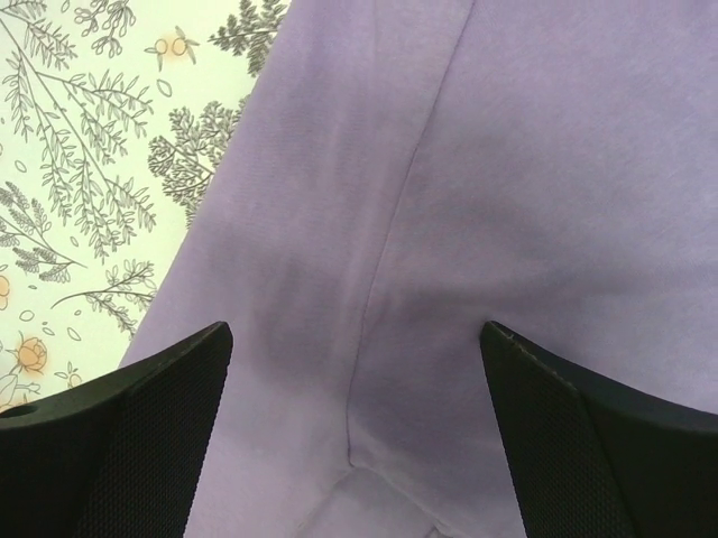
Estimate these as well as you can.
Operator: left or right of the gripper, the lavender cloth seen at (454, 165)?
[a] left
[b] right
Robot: [b]
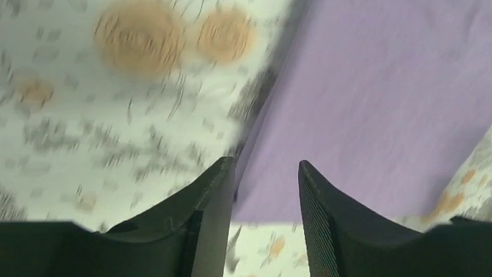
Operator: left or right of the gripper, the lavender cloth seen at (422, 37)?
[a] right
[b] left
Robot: [a]
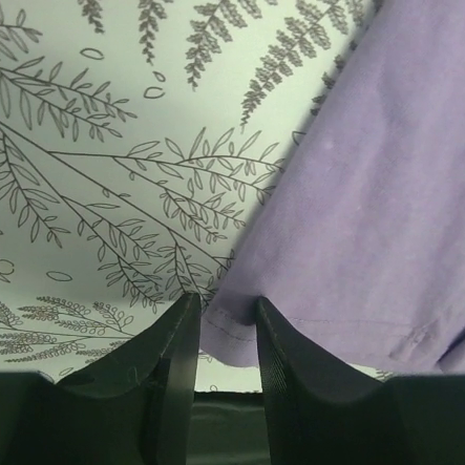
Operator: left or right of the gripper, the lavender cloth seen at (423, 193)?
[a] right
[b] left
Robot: [a]
